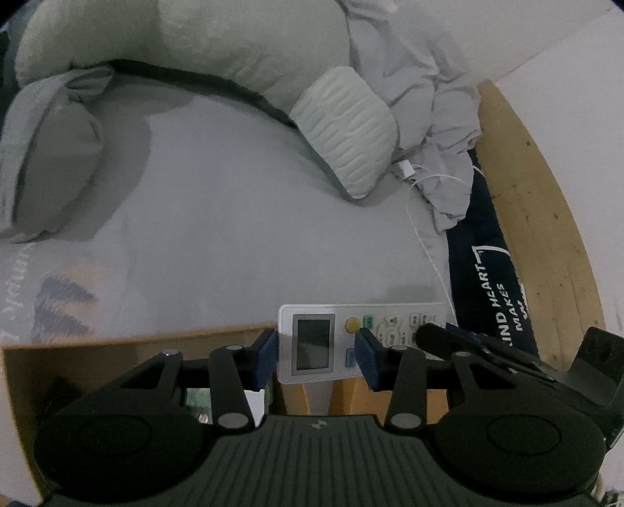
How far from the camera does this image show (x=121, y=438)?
0.145ft

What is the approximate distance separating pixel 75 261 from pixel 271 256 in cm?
29.3

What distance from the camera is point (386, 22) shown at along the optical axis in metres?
0.604

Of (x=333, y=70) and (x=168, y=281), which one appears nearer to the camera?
(x=168, y=281)

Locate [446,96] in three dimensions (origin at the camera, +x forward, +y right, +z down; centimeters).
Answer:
(84.0, 44.8, -60.9)

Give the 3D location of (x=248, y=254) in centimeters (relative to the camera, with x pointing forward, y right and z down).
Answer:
(42.5, -10.9, -1.9)

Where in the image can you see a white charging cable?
(430, 259)

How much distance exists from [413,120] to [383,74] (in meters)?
0.154

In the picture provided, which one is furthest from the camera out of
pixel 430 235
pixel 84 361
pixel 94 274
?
pixel 430 235

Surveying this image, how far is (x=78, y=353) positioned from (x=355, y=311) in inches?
12.36

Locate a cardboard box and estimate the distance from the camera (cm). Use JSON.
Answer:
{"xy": [97, 367], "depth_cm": 24.5}

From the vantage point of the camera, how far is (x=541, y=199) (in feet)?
2.783

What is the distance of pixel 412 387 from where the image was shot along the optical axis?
0.075m

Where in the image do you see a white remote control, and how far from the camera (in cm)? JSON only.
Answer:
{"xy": [335, 339], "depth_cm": 15.0}

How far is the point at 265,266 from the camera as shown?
43.7cm

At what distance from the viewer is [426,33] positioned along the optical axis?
685 millimetres

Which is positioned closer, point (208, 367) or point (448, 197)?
point (208, 367)

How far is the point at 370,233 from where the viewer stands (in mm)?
620

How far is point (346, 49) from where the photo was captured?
18.28 inches

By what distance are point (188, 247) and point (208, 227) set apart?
46 millimetres
